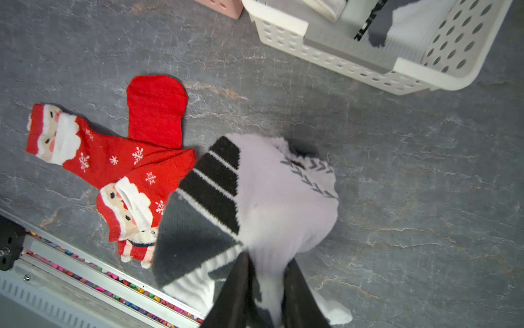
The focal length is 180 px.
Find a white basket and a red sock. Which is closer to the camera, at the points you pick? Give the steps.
White basket: at (477, 26), depth ~ 16.3 cm
Red sock: at (157, 97), depth ~ 25.2 cm
Compare the depths: 16.3 < 25.2
Closer to the camera: white basket
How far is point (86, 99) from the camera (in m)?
0.26
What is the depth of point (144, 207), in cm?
25.3
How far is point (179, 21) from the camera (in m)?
0.25
